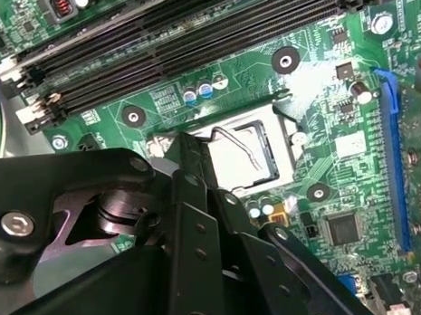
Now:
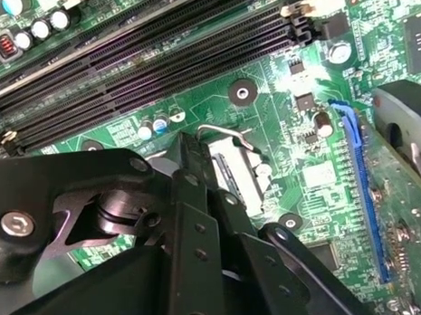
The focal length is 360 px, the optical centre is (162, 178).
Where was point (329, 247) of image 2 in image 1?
[353, 218]
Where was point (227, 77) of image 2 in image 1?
[273, 45]
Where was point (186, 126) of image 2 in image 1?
[227, 93]
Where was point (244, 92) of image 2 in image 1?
[287, 61]
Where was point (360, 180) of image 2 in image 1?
[392, 148]
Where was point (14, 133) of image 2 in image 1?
[58, 95]
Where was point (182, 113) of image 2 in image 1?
[225, 80]
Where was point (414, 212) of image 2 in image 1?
out of view
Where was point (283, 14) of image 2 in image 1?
out of view
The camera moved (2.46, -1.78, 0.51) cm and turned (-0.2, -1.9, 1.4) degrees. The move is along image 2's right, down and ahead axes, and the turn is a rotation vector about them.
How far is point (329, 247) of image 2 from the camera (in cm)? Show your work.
Same point in image 1: (353, 218)
Lens distortion: small
Corrected for the turn = (353, 218) rotated by (0.2, 1.9, -1.4) degrees = (369, 213)
Shift in x = 369 - 329 = 40 px
Pixels from centre = 369 - 162 = 207 px
Depth = (focal length · move right - pixels from centre · move ahead) / shift = (360 · 2.46 - 207 · 0.51) / 40 = (885.6 - 105.57) / 40 = 780.03 / 40 = 19.5 cm
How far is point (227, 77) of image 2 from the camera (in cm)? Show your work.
Same point in image 1: (273, 45)
Lens distortion: small
Corrected for the turn = (273, 45) rotated by (0.2, 1.9, -1.4) degrees = (283, 39)
Shift in x = 283 - 227 = 56 px
Pixels from centre = 283 - 162 = 121 px
Depth = (focal length · move right - pixels from centre · move ahead) / shift = (360 · 2.46 - 121 · 0.51) / 56 = (885.6 - 61.71) / 56 = 823.89 / 56 = 14.7 cm
